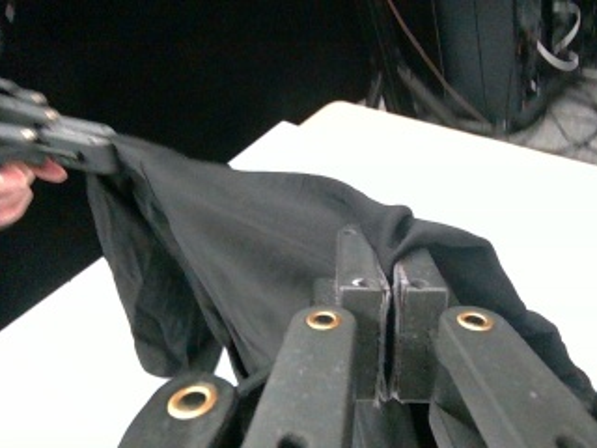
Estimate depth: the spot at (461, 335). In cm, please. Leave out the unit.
6.4
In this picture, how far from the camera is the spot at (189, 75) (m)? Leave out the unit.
1.136
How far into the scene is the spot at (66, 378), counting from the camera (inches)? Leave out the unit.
17.1
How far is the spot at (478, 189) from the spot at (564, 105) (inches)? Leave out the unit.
53.8
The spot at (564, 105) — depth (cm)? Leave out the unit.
143.4
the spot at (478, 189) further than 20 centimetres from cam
Yes
